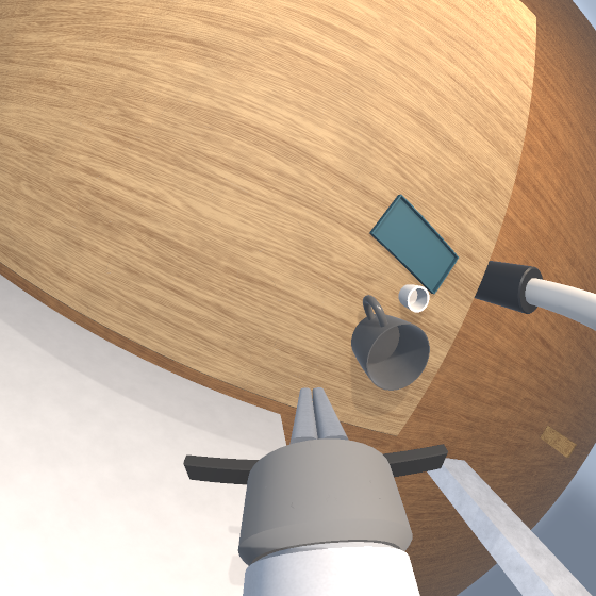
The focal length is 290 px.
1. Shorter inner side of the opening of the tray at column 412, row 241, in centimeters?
7 cm.
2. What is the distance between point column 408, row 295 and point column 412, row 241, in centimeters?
8 cm.
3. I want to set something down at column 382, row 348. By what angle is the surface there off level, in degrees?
0 degrees.
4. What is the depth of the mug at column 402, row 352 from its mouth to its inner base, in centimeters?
7 cm.
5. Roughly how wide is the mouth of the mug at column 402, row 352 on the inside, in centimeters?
8 cm.
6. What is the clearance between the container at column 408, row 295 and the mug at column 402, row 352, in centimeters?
2 cm.
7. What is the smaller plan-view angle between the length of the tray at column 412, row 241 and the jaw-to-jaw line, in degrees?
39 degrees.
